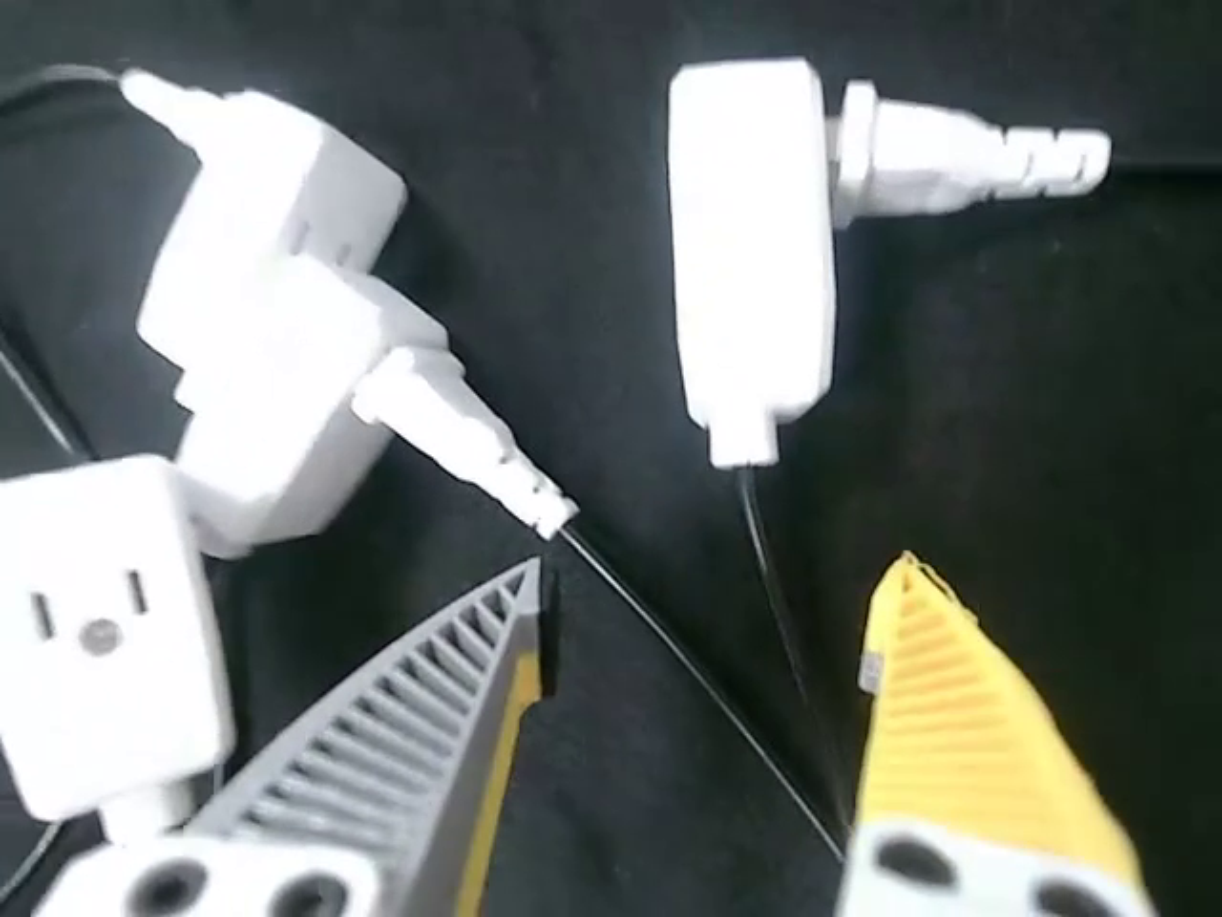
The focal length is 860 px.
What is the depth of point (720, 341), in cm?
11.5
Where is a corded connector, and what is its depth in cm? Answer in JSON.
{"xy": [955, 155], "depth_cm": 11.9}
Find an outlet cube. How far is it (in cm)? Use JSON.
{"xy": [96, 633], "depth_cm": 12.5}
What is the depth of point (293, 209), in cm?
14.6
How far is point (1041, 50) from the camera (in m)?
0.14
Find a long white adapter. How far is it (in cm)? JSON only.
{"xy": [749, 251], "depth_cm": 11.4}
